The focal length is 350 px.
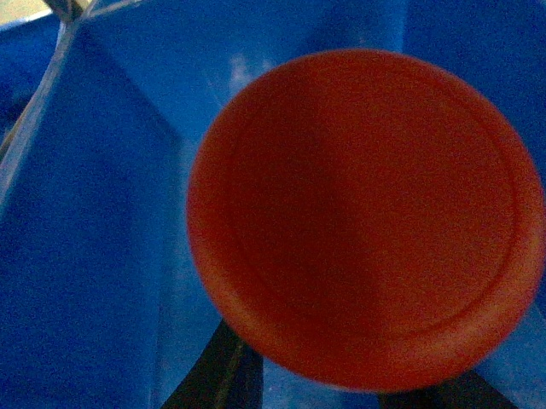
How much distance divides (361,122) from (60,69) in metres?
0.335

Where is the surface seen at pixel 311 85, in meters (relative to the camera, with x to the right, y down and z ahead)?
(0.006, -0.023, 0.064)

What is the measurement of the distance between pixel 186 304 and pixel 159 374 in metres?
0.066

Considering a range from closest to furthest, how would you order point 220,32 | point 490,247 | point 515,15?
1. point 490,247
2. point 515,15
3. point 220,32

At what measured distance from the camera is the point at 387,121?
62 millimetres

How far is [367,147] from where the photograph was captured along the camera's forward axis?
61 mm

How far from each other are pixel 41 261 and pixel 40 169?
6.9 centimetres

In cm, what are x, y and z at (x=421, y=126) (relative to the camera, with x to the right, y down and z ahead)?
(2.5, -1.6, 6.2)

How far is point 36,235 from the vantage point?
22.5 centimetres

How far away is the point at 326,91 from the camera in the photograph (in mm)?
63

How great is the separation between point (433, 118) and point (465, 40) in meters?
0.257

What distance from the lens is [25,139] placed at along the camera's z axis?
0.249 m

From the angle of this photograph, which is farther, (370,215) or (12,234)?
(12,234)

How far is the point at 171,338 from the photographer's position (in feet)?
1.023

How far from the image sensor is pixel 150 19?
33.5 cm

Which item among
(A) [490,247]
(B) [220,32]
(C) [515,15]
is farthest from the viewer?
(B) [220,32]

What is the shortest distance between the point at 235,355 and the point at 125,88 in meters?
0.387

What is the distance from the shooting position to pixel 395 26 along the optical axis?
36.4cm

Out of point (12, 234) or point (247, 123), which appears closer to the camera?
point (247, 123)

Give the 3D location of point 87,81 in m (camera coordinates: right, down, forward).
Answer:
(-0.181, -0.123, 0.322)

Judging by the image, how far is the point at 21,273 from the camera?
0.208 metres

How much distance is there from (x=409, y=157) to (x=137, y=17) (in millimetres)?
364
